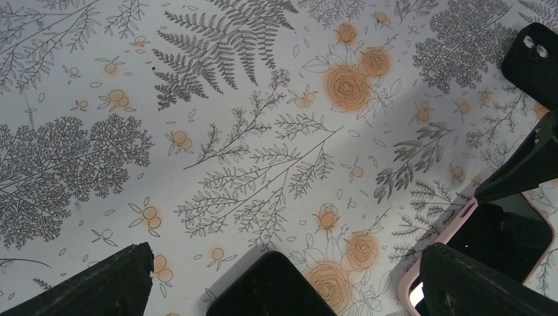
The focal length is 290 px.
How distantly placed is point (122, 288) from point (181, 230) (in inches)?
5.31

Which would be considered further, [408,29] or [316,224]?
[408,29]

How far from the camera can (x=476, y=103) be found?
0.921ft

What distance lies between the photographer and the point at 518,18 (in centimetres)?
31.5

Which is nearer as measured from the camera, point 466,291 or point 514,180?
point 466,291

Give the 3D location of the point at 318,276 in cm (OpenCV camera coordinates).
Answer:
(3.0, 9.2, 22.0)

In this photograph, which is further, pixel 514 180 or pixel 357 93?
pixel 357 93

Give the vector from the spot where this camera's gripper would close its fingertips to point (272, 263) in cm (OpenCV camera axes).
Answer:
(-0.8, 4.3, 11.3)

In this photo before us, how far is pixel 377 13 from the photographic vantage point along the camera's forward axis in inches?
11.14

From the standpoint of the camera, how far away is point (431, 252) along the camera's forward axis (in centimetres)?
8.8

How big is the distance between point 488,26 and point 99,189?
1.334 feet

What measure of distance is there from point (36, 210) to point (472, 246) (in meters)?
0.34

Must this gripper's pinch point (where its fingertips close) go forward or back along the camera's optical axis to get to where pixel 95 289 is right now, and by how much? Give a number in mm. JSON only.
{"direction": "back", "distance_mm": 27}

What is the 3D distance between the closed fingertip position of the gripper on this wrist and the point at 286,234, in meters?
0.13

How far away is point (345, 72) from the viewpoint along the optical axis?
26.3 centimetres

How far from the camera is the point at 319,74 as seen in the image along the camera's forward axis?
0.844ft

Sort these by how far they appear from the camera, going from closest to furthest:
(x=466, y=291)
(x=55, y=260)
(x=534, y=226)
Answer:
(x=466, y=291)
(x=55, y=260)
(x=534, y=226)

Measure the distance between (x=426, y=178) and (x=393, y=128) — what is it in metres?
0.05

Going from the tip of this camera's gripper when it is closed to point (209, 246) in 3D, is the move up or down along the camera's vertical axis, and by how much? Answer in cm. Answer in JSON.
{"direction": "down", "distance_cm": 3.2}

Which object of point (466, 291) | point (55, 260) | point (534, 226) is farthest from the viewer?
point (534, 226)

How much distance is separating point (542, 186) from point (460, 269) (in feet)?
0.95

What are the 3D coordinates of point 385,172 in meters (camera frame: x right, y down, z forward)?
(0.092, 0.013, 0.248)

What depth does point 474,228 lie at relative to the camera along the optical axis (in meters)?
0.24

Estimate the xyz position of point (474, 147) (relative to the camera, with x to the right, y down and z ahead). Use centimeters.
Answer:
(18.5, -0.9, 26.9)

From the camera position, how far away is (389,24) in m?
0.28

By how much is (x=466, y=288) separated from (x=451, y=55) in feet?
0.94

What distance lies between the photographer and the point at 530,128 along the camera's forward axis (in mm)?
286
